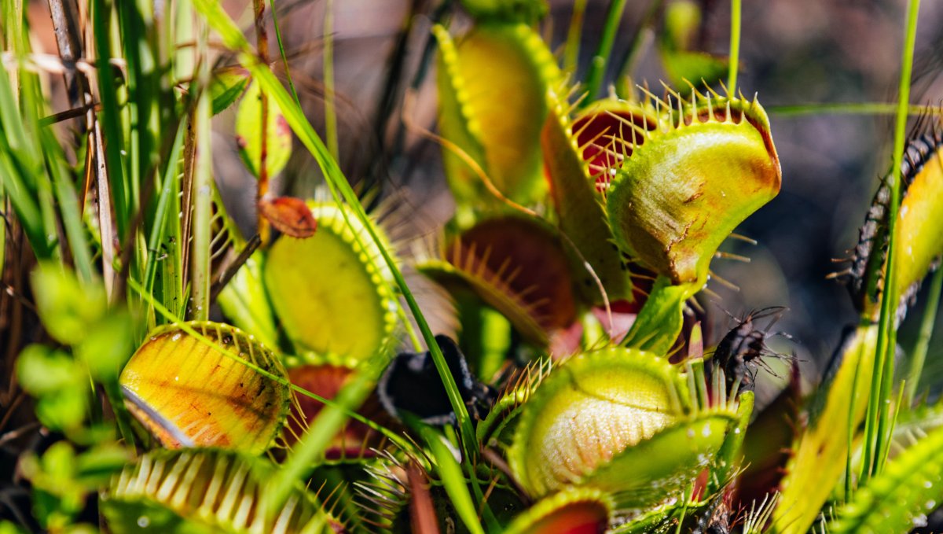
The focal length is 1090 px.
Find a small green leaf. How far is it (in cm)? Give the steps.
Position in the image: (255, 134)
Edge pixels: (250, 84), (273, 175)
Span in pixels = √((273 − 250)² + (175 − 84)²) = 94 px
Actual span ≈ 1.3 cm
Distance from the camera = focal length × actual span ÷ span in pixels = 1090 × 1.3 ÷ 94 = 15.1 cm
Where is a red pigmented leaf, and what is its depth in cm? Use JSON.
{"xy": [288, 216], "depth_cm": 13.9}
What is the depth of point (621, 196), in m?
0.125
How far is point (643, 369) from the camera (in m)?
0.119
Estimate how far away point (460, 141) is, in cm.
16.5
